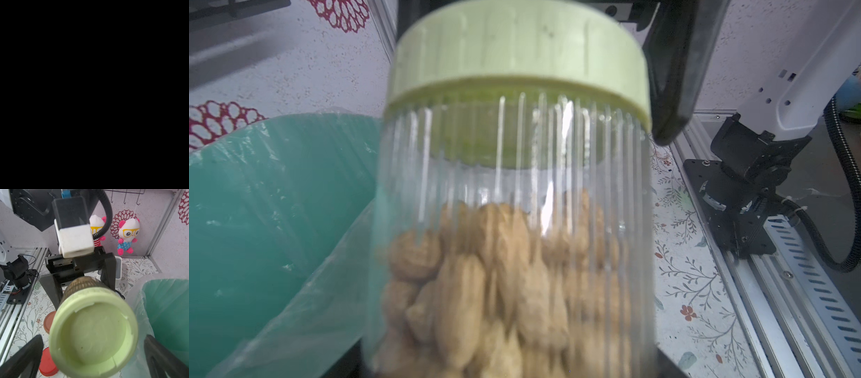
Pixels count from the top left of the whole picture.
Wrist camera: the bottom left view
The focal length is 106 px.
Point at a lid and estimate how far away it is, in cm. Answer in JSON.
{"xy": [94, 336], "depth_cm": 8.5}
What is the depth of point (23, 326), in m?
0.399
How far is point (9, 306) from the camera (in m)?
0.445
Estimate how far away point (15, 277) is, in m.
0.423
